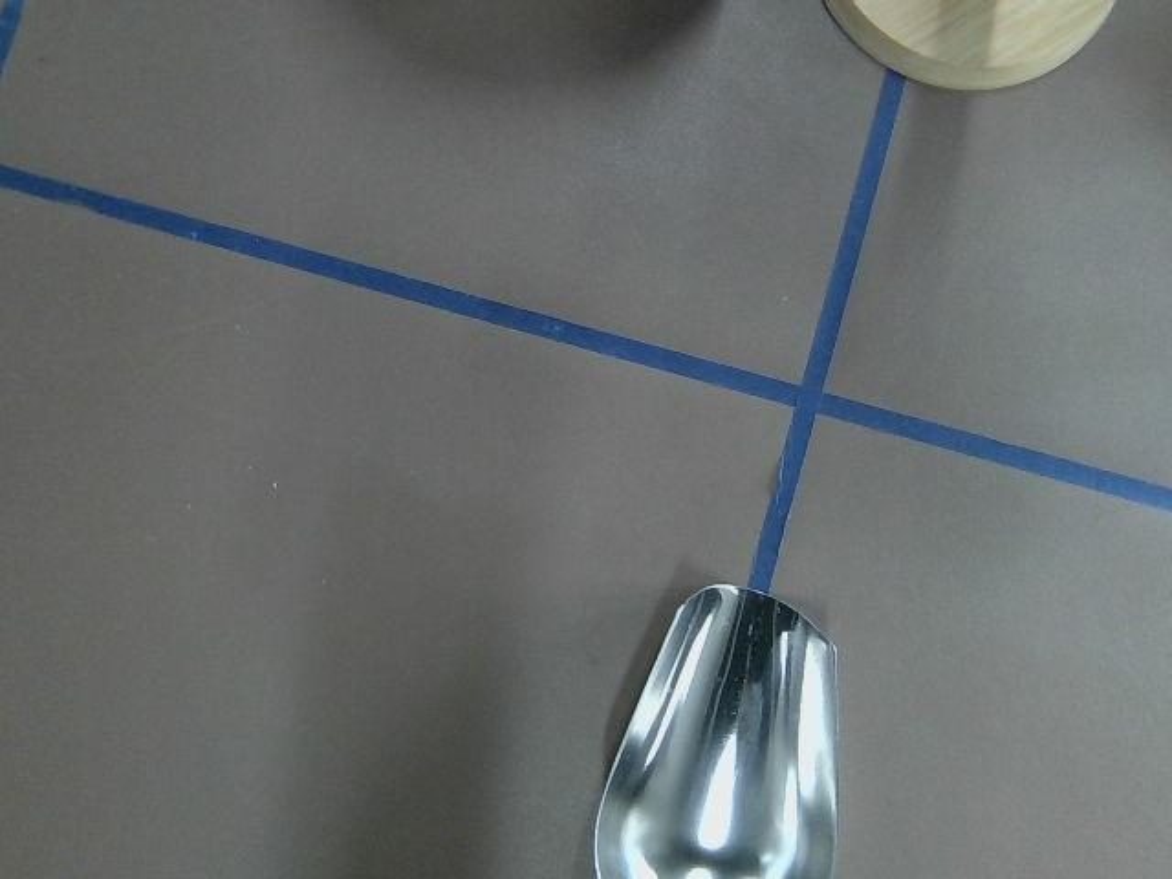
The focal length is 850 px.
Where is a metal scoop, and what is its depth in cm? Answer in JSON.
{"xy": [724, 751], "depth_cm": 35.1}
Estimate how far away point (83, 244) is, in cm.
38.2
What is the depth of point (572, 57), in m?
0.391
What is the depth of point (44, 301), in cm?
38.0
